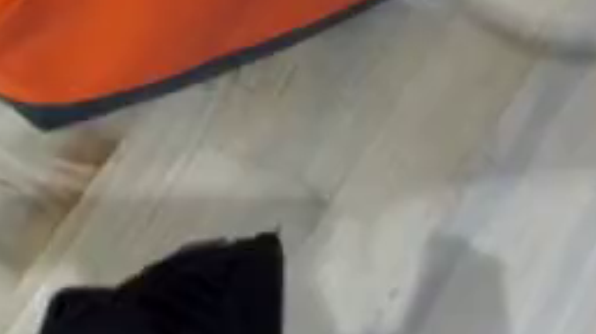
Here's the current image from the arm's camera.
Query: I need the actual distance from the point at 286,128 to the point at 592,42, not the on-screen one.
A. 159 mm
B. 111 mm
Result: A
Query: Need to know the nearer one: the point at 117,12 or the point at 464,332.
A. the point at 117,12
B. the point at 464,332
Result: A
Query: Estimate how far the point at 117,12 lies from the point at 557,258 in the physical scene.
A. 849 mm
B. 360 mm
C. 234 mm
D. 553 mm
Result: C
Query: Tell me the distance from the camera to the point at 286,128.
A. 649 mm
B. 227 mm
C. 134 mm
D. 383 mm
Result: D
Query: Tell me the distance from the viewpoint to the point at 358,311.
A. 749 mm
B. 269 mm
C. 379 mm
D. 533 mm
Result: C
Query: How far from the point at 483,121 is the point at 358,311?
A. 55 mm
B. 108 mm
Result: B
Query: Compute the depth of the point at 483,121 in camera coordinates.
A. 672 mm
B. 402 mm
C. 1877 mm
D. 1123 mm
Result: B
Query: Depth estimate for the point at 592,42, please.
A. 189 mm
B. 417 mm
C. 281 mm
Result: B
